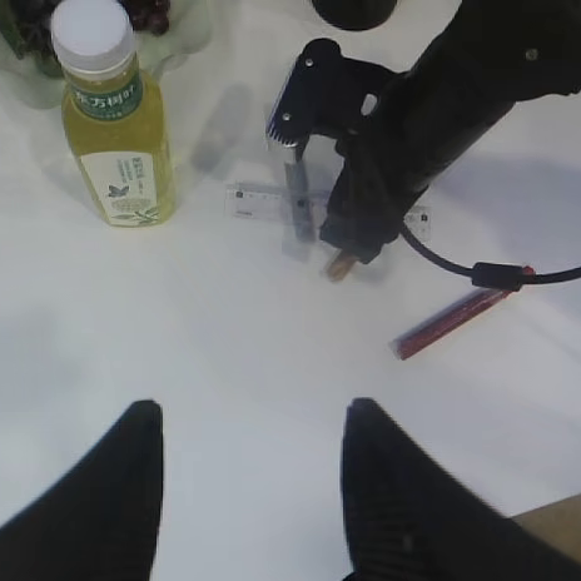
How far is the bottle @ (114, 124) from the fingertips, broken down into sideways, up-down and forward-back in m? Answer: 0.078 m left, 0.028 m up, 0.265 m forward
